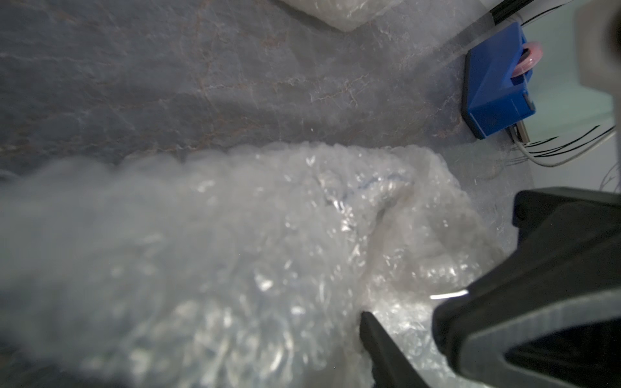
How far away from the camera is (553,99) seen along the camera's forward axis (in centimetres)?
35.4

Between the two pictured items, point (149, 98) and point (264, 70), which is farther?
point (264, 70)

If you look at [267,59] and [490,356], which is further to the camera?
[267,59]

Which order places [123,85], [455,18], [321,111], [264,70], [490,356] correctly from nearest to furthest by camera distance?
[490,356] < [123,85] < [264,70] < [321,111] < [455,18]

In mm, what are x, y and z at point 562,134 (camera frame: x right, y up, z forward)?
(448, 101, 382)

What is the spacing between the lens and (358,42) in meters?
0.198

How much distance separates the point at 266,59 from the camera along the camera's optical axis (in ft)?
0.456

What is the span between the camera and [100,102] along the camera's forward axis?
3.54 inches

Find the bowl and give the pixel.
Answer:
(370, 183)

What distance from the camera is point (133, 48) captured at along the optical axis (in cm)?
9.9

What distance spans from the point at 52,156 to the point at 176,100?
0.163ft

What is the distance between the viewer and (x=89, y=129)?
0.087 m

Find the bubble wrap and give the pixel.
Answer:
(269, 235)

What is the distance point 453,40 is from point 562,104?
0.205 m

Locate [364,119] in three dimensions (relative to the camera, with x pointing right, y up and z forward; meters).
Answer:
(0.047, 0.060, 0.185)

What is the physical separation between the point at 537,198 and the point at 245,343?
147mm

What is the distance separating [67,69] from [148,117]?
0.097 feet

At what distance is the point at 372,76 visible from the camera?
0.660 feet

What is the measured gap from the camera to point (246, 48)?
0.434ft
